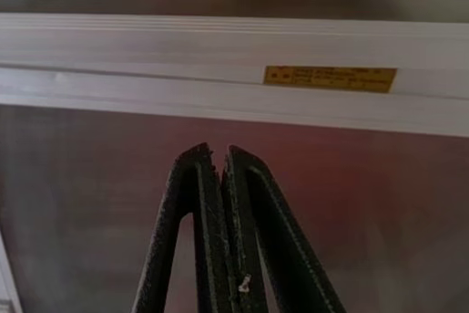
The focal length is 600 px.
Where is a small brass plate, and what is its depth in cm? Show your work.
Location: (330, 78)
Opposite edges: (263, 77), (393, 80)
Span in the image = √((393 - 263)² + (80 - 77)²) = 130 px
Actual span ≈ 8.9 cm
Distance from the camera = focal length · actual span / span in the image = 600 · 8.9 / 130 = 41.1 cm
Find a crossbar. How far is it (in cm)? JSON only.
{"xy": [311, 46], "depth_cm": 39.4}
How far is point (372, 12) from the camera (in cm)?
37.7
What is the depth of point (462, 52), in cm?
38.9
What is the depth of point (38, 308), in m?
0.675
